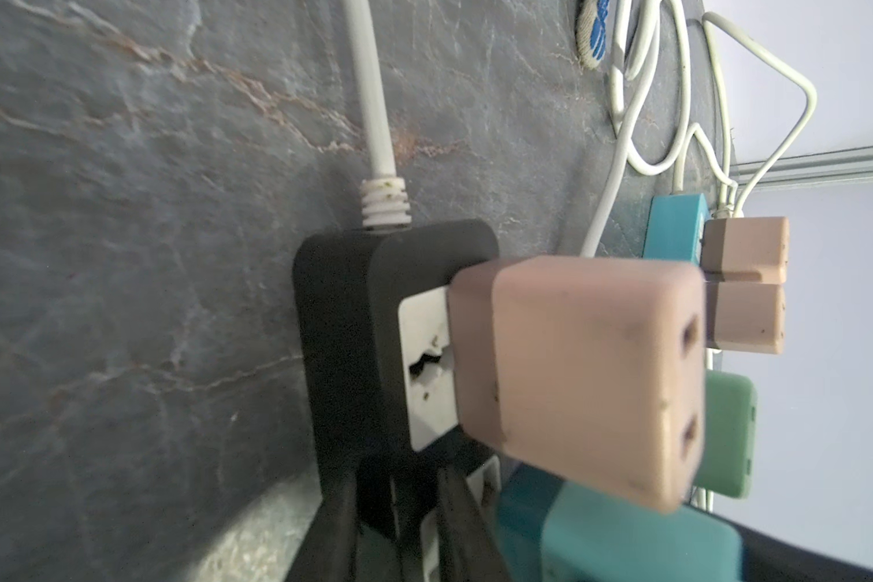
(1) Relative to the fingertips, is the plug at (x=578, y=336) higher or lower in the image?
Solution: Higher
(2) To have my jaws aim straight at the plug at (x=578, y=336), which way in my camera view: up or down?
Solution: up
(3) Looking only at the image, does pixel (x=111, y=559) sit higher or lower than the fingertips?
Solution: Lower
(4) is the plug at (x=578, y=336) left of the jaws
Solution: No
